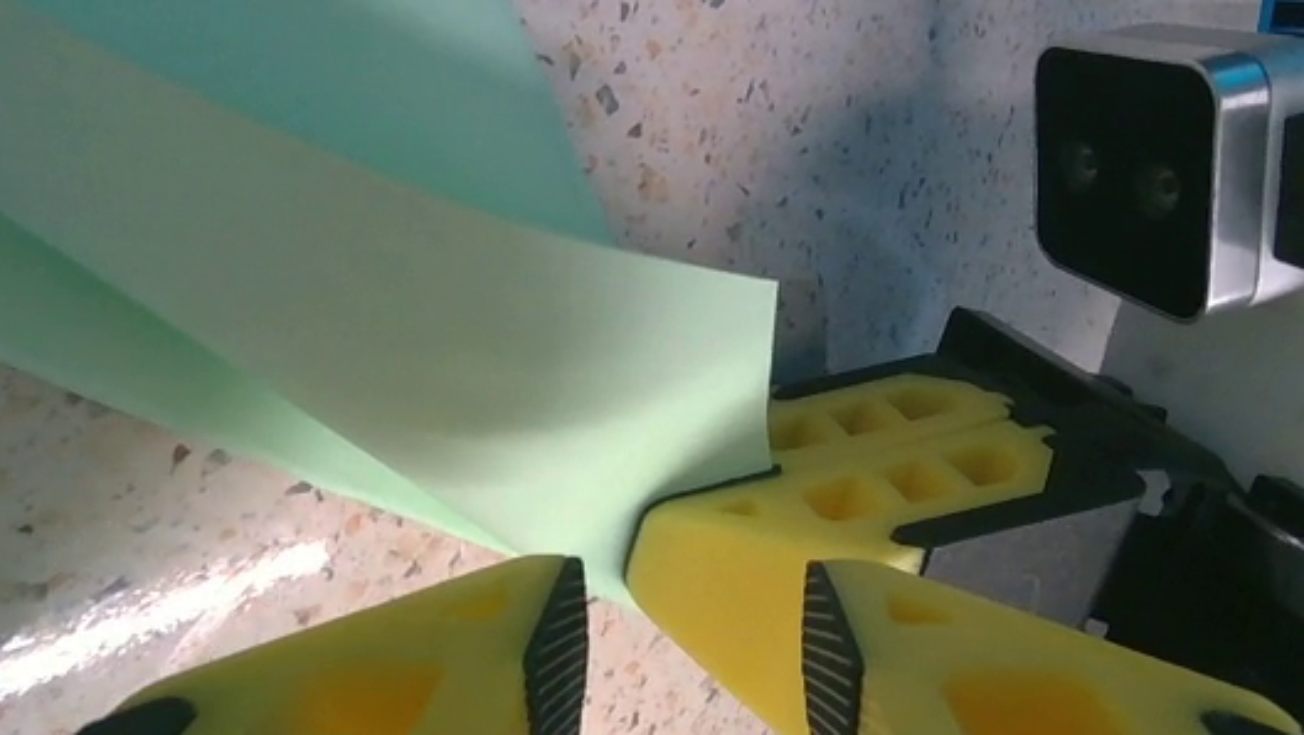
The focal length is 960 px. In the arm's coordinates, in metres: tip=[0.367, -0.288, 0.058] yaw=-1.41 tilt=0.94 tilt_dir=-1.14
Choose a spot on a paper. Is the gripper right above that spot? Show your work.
Paper: pixel (553, 381)
Spot straight below the gripper: (455, 489)
Gap right in the image ≈ 0.012 m
Gap up in the image ≈ 0.012 m
Image right, in the arm's axes = (cos(yaw), sin(yaw)) = (cos(-1.41), sin(-1.41)) = (0.160, -0.987)
Image up, in the arm's axes = (-sin(yaw), cos(yaw)) = (0.987, 0.160)
Move = gap right · image right + gap up · image up = 0.012 · (0.160, -0.987) + 0.012 · (0.987, 0.160) = (0.014, -0.010) m
Goal = tip + move = (0.367, -0.288) + (0.014, -0.010) = (0.381, -0.298) m
Distance to move = √(0.014² + (-0.010)²) = 0.017 m
Lined up (within 0.02 m)? 0.017 < 0.02, so yes
